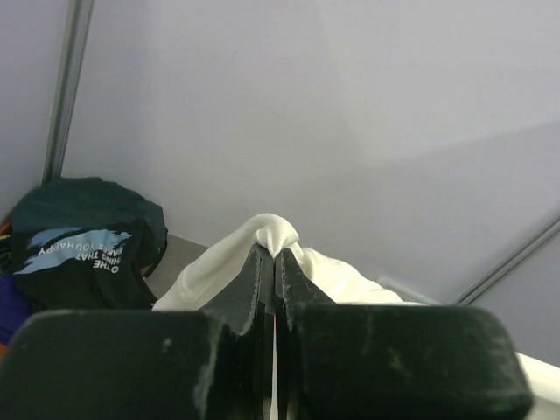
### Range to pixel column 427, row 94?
0.714 m

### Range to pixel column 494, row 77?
0.699 m

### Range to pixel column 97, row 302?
0.567 m

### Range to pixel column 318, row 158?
0.789 m

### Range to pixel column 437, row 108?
0.732 m

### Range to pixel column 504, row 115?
0.748 m

